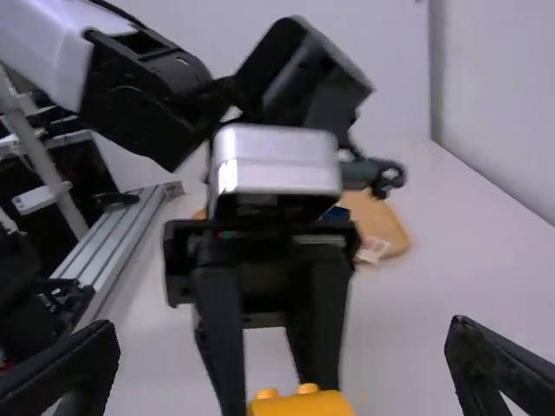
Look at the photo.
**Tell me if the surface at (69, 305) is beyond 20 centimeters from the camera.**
Yes

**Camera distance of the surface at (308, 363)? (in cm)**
15.2 centimeters

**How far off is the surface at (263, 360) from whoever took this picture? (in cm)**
38.7 centimeters

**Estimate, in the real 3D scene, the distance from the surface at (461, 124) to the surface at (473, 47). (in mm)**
153 millimeters

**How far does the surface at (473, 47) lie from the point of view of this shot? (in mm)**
613 millimeters

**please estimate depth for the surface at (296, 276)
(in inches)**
6.8 inches

